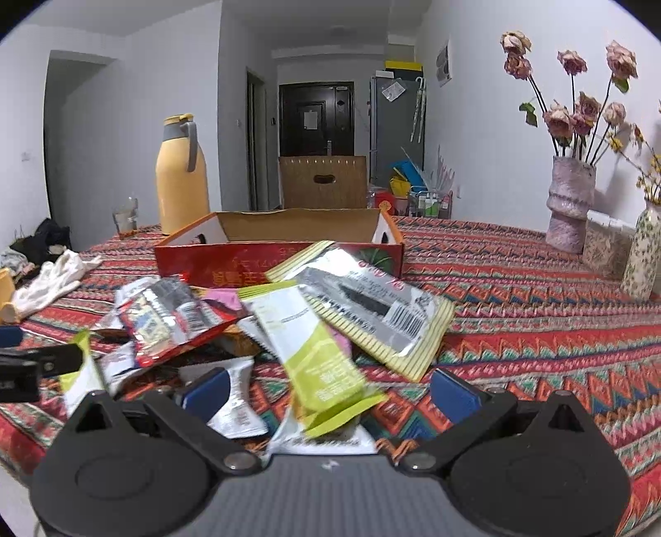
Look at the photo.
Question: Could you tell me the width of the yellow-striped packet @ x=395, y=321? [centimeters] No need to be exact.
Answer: 7 centimeters or so.

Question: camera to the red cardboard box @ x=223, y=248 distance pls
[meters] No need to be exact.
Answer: Roughly 0.35 meters from the viewpoint.

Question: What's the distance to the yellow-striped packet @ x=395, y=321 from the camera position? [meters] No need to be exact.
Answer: Somewhere near 0.27 meters.

